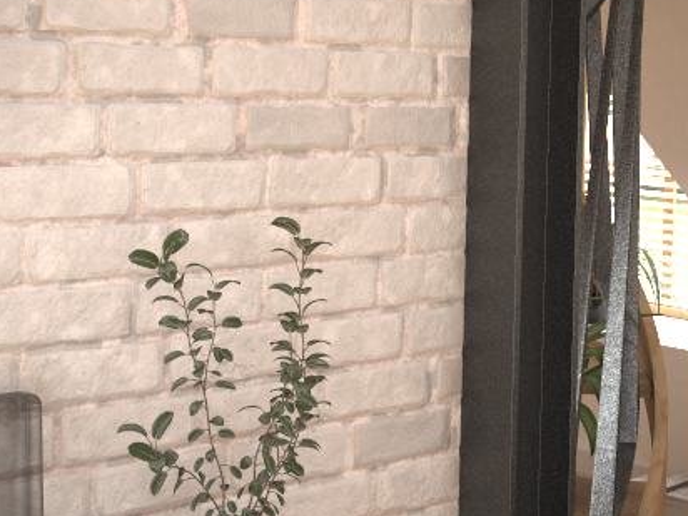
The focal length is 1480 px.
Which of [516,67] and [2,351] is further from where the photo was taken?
[516,67]

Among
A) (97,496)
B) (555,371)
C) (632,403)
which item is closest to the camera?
(97,496)

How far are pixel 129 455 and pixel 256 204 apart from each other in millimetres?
343

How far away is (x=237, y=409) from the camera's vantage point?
6.24 ft

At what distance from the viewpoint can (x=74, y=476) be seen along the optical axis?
175cm

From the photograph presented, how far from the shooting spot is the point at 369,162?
201 centimetres

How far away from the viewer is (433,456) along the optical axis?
2.15 meters

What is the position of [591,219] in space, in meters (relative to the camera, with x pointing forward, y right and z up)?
(2.67, 0.44, 0.07)

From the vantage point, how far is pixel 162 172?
178 cm

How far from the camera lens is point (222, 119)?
1831 mm

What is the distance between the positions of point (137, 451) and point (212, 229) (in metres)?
0.31

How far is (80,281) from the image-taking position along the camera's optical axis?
1.72 metres

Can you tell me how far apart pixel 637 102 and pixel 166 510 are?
54.8 inches

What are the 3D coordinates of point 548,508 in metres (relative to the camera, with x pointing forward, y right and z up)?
(2.24, 0.29, -0.36)

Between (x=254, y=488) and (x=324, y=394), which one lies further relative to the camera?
(x=324, y=394)

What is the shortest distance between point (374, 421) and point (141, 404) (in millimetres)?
390

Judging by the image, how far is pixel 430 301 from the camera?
83.3 inches

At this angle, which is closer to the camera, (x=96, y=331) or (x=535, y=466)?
(x=96, y=331)

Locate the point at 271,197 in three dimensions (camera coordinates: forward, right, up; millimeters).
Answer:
(1898, -93, 77)

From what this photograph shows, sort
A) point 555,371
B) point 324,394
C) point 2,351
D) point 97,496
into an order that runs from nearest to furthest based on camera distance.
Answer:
point 2,351 → point 97,496 → point 324,394 → point 555,371

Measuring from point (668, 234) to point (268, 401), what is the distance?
5.40 m

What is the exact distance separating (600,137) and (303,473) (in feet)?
3.66

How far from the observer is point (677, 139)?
18.3ft
